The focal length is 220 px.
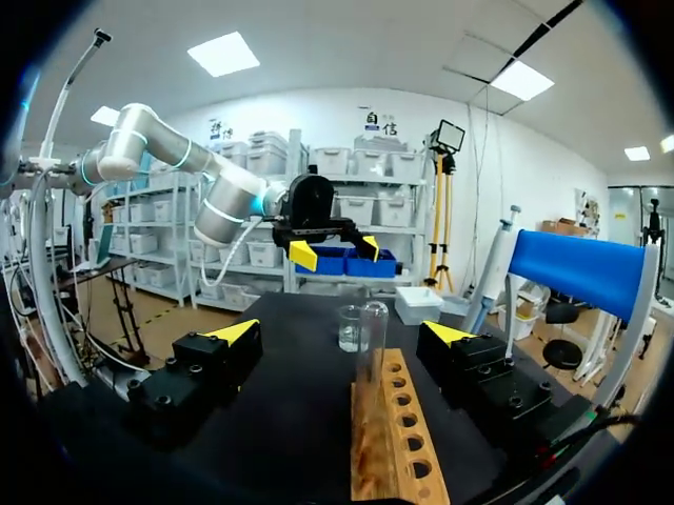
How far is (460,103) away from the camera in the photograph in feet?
6.955

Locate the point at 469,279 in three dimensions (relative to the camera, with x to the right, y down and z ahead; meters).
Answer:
(1.556, 0.411, 2.371)

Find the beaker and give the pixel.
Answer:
(350, 329)

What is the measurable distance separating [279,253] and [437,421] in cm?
197.8

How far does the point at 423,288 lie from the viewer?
61.7 centimetres

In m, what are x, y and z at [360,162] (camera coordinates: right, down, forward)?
(0.163, -0.711, 1.806)

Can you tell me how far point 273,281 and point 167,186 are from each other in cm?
166.5

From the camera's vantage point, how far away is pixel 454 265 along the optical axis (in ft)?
7.720

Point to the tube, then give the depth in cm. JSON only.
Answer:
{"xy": [369, 339], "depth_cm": 14.2}

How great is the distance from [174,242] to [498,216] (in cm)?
381.0

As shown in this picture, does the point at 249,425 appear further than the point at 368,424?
Yes

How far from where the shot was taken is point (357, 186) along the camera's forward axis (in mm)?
2183

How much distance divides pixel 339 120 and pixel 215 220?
2.317 metres

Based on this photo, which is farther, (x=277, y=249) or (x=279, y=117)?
(x=279, y=117)

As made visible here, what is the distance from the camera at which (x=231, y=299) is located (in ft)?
6.429

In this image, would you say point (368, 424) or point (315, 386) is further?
point (315, 386)

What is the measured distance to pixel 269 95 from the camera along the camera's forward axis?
2.233m

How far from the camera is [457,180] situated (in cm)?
225.2

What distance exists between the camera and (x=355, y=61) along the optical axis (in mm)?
1682
